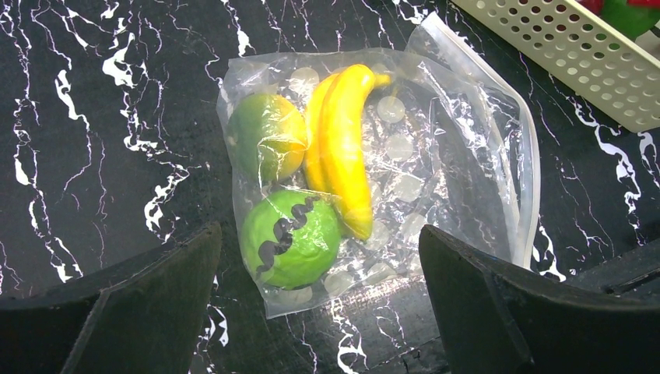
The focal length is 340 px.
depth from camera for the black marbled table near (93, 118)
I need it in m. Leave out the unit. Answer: 0.32
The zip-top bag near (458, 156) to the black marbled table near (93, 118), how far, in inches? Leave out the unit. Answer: 14
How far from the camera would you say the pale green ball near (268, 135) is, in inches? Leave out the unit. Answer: 10
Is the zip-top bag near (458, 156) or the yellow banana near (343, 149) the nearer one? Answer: yellow banana
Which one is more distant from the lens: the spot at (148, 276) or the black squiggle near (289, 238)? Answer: black squiggle near (289, 238)
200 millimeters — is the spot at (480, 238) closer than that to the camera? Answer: Nope
